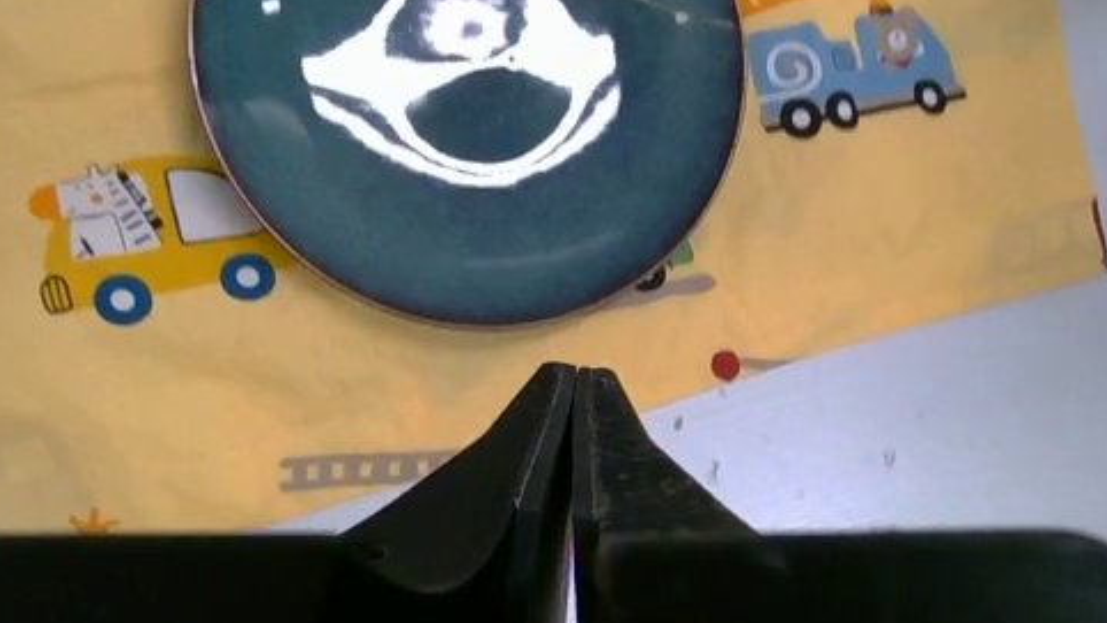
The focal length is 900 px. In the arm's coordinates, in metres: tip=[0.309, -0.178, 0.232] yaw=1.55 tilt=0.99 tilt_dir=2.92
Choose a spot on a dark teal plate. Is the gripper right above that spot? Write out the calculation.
Dark teal plate: at (469, 54)
Where the gripper would land: (436, 362)
Offset right in the picture: about 0.012 m
Offset up in the picture: about 0.123 m
Picture right, in the arm's axes = (cos(yaw), sin(yaw)) = (cos(1.55), sin(1.55)) = (0.021, 1.000)
Picture up, in the arm's axes = (-sin(yaw), cos(yaw)) = (-1.000, 0.021)
Move = offset right * picture right + offset up * picture up = 0.012 * (0.021, 1.000) + 0.123 * (-1.000, 0.021) = (-0.123, 0.015) m
New position = tip + move = (0.309, -0.178) + (-0.123, 0.015) = (0.186, -0.163) m
Distance to move = sqrt((-0.123)^2 + 0.015^2) = 0.124 m
Lined up (within 0.02 m)? 0.124 >= 0.02, so no
